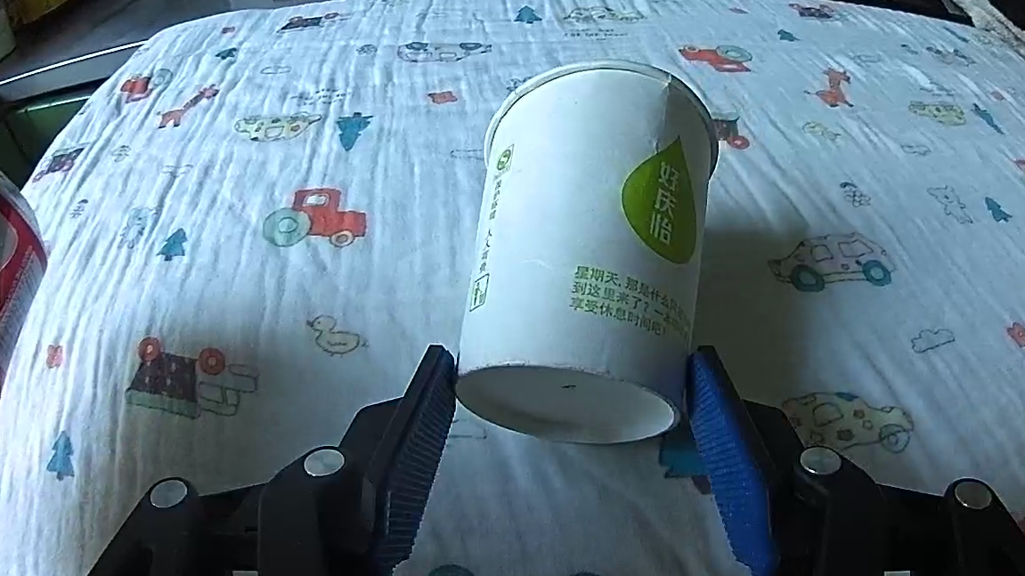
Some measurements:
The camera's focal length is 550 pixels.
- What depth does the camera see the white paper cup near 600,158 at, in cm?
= 12.6
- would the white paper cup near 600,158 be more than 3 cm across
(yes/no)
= Yes.
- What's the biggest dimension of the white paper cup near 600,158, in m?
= 0.097
